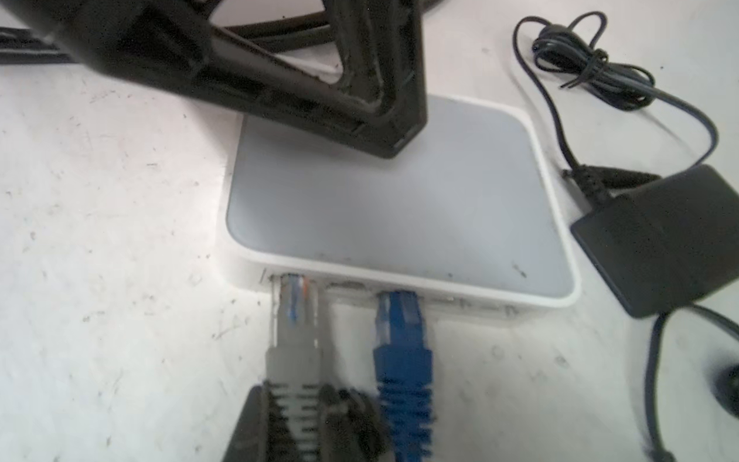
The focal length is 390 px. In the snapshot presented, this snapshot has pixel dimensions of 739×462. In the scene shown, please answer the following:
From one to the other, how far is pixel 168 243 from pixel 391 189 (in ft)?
0.22

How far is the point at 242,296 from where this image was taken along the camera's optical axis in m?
0.11

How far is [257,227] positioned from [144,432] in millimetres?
52

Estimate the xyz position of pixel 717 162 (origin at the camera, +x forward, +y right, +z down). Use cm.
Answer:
(22.2, 16.2, -3.3)

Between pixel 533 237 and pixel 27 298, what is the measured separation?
0.14 m

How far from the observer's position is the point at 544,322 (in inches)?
5.74

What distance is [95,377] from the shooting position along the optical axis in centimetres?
9.0

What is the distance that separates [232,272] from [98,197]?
0.152 feet

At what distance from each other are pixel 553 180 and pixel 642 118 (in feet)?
0.26

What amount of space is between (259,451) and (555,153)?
0.538 feet

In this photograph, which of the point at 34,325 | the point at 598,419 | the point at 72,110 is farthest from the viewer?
the point at 598,419

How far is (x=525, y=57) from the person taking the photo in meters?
0.21

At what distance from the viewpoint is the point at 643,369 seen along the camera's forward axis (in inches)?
6.00

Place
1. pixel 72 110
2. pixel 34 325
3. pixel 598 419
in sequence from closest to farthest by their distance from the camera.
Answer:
pixel 34 325 → pixel 72 110 → pixel 598 419

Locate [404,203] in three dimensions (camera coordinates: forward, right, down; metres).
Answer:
(0.117, 0.009, -0.008)

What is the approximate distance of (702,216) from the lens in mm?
155

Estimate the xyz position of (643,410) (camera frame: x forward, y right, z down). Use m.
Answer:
(0.145, 0.080, 0.049)

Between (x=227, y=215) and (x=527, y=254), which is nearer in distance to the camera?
(x=227, y=215)

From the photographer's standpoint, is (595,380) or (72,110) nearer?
(72,110)

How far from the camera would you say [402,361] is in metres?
0.10

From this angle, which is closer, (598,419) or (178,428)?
(178,428)

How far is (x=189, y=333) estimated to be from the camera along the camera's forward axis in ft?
0.34

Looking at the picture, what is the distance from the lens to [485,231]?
0.405 ft
